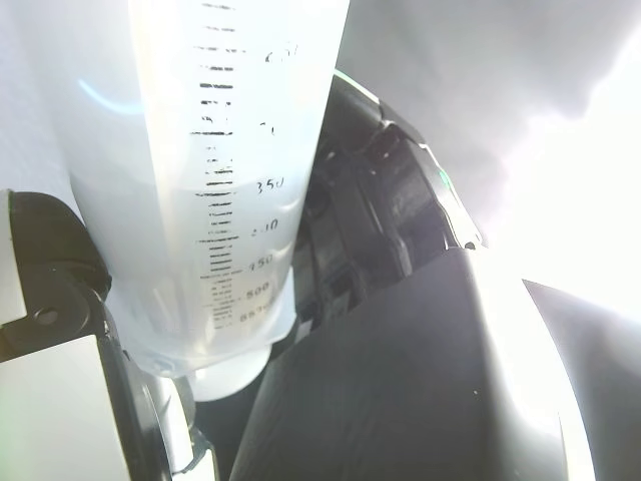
What depth would a depth sensor at the camera report for the surface at (570,184)? Measure in centimetres. Roughly is fine. Reply in plain English.
Answer: Roughly 30 centimetres.
Of the surface at (2,145) and the surface at (552,111), which lies nearer to the camera? Reply in plain English.
Answer: It's the surface at (2,145).
Less than 60 centimetres from the camera: is that where the surface at (456,116) is?
Answer: yes
